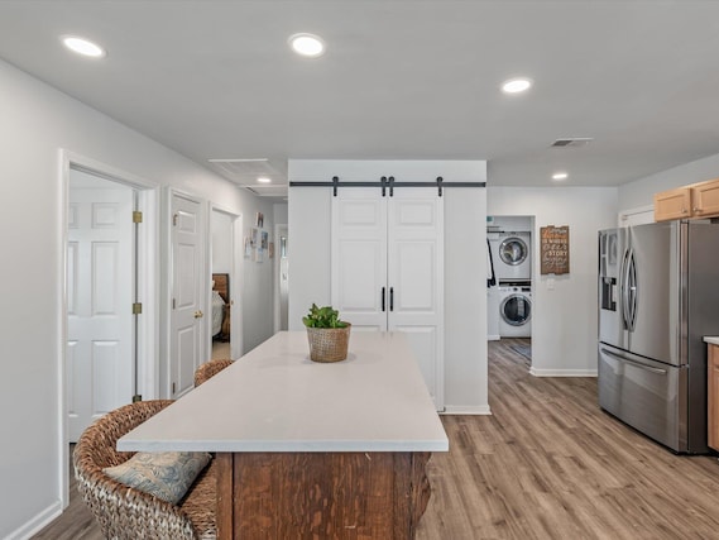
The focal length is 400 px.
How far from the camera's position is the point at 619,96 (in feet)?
7.76

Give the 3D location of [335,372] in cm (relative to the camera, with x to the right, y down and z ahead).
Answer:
(-10, 41, 164)

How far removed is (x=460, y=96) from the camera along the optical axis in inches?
94.0

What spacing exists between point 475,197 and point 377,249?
1052mm

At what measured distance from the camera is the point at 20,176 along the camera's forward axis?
6.81ft

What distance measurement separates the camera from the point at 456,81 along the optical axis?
219 cm

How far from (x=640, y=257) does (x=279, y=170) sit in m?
3.41

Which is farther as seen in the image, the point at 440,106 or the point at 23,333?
the point at 440,106

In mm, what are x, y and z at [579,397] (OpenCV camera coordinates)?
(2332, 1354, 4267)

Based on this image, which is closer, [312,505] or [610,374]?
[312,505]

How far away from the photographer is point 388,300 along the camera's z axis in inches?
149

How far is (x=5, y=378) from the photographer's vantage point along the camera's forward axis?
6.53 feet

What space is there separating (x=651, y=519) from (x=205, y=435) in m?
2.48

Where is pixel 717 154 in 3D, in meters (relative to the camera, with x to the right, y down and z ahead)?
(3.21, -1.03, 3.60)

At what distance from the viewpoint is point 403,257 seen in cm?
380

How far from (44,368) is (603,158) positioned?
15.0ft

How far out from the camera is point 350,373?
63.8 inches

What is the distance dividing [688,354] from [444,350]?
1.84 metres

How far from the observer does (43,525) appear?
2167 millimetres

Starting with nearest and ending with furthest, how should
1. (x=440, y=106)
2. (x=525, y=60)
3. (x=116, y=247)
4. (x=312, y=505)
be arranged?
(x=312, y=505), (x=525, y=60), (x=440, y=106), (x=116, y=247)

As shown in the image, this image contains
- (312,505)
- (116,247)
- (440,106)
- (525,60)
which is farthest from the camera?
(116,247)

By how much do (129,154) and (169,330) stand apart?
1460 mm

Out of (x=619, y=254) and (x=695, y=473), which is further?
(x=619, y=254)
